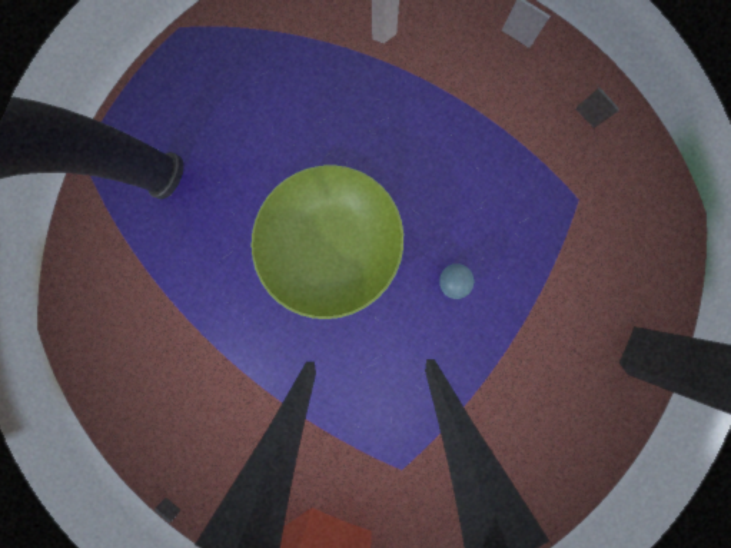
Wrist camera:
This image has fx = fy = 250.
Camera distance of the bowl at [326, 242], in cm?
31.6 centimetres
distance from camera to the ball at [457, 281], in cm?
27.2 centimetres
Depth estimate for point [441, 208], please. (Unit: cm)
31.6 centimetres
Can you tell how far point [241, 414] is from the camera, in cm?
124.5 centimetres
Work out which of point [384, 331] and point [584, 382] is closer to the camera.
point [384, 331]
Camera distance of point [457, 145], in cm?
31.6 centimetres
